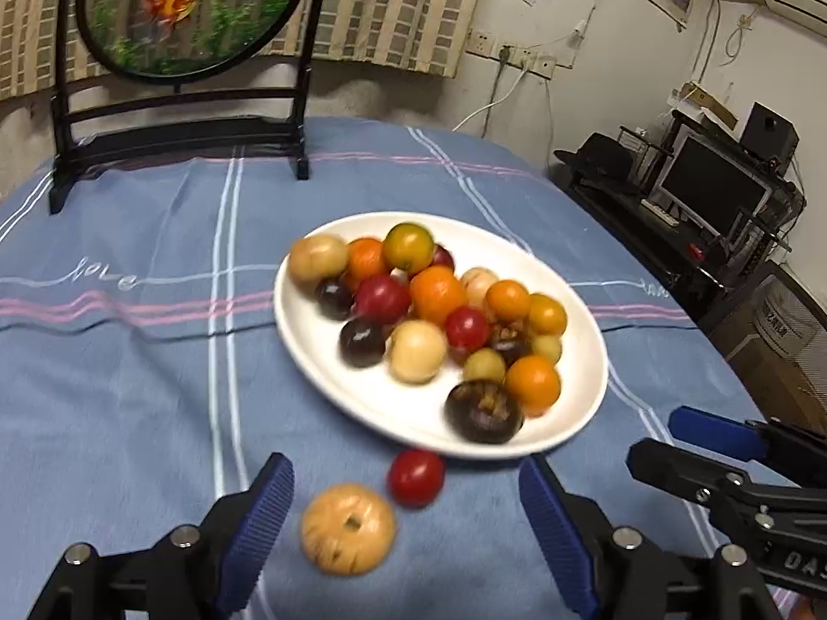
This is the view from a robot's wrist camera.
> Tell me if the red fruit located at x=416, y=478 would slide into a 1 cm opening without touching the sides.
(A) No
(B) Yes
A
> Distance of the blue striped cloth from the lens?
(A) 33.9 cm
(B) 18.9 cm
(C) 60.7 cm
B
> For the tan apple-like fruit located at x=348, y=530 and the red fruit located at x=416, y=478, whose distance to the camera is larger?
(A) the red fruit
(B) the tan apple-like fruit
A
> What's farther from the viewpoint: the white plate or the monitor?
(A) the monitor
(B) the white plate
A
